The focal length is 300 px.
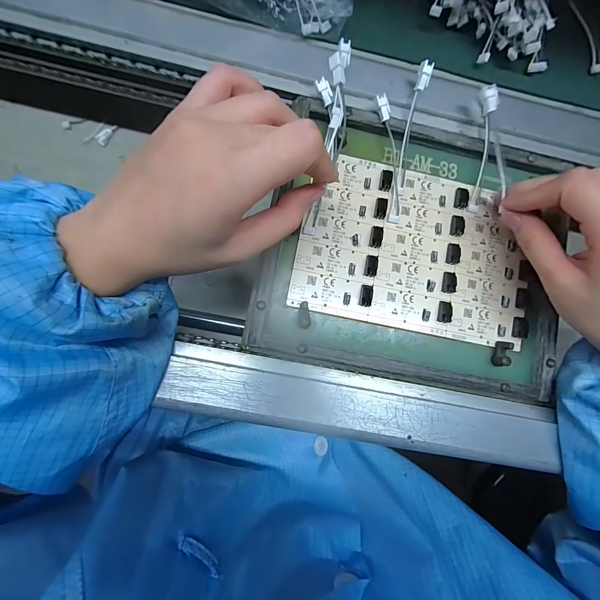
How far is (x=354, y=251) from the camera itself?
245 mm

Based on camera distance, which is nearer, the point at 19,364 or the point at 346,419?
the point at 19,364

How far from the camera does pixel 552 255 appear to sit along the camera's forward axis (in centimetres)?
20.0

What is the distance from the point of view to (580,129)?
0.888ft

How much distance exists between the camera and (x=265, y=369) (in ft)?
0.73

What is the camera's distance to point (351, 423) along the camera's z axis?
8.76 inches

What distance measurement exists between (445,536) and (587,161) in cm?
34.6

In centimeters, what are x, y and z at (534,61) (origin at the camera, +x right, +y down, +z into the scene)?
(20.7, -21.0, 26.8)

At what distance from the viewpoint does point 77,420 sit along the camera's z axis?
0.18 meters

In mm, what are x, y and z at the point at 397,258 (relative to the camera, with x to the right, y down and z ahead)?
(80, -34, 248)

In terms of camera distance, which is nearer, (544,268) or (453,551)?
(544,268)

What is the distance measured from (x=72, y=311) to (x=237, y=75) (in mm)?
143

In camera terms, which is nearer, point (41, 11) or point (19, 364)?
point (19, 364)

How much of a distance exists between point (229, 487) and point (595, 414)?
0.30 m

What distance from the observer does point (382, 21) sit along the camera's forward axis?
0.27m

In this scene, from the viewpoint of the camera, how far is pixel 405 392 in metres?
0.23

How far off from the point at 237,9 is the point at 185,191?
218 mm

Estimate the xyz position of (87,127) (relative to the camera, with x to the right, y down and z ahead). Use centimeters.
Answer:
(-24.1, -19.5, 34.4)

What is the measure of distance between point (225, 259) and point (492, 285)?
0.22m

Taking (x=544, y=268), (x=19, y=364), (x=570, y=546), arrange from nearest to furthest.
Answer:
1. (x=19, y=364)
2. (x=544, y=268)
3. (x=570, y=546)

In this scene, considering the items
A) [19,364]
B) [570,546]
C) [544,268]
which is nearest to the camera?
[19,364]

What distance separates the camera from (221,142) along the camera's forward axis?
0.13 m

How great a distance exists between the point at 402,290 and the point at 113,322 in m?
0.20
